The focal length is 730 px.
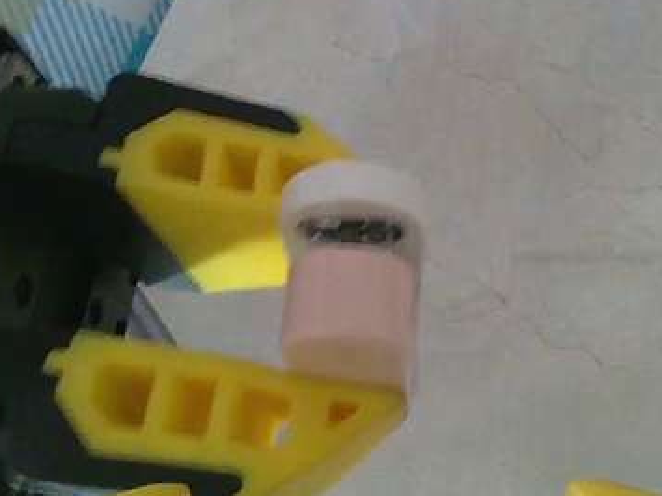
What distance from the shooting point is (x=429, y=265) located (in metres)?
0.340

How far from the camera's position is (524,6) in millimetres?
337

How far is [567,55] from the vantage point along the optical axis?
31.3 cm

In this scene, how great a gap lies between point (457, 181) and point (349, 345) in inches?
9.07

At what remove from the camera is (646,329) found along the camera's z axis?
25.9 cm

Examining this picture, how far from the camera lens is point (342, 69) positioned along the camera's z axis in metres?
0.424

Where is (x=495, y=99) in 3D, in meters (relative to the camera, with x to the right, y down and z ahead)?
(0.076, -0.069, 0.337)

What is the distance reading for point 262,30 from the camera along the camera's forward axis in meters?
0.498

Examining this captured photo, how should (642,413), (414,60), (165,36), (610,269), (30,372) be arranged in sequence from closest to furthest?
1. (30,372)
2. (642,413)
3. (610,269)
4. (414,60)
5. (165,36)

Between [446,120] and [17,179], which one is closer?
[17,179]

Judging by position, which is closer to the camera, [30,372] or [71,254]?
[30,372]

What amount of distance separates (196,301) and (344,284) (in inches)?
14.18

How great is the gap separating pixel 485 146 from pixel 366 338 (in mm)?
232

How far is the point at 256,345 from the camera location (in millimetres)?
415

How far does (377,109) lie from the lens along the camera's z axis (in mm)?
393

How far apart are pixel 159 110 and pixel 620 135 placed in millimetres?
204

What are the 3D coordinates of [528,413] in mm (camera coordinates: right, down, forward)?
(78, 65, 284)

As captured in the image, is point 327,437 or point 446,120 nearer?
point 327,437

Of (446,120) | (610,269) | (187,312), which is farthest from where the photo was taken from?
(187,312)

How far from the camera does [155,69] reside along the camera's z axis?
0.596 m

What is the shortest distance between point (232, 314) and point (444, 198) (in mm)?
160

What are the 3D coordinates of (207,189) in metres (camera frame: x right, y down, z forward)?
(-0.024, -0.011, 0.143)
